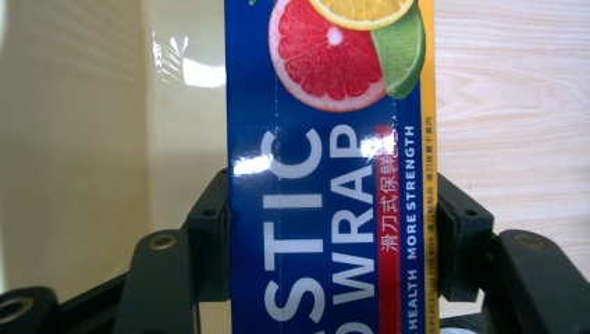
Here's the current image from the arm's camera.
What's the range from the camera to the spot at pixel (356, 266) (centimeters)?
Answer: 7.8 cm
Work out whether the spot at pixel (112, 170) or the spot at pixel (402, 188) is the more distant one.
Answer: the spot at pixel (112, 170)
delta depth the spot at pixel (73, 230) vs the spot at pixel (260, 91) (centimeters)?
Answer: 7.3 cm
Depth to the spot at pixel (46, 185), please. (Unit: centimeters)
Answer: 13.2 cm
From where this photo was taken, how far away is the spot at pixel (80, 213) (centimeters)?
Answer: 15.6 cm
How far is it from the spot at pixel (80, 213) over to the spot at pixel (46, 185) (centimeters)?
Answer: 2.9 cm
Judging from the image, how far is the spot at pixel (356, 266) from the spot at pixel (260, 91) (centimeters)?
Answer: 5.2 cm
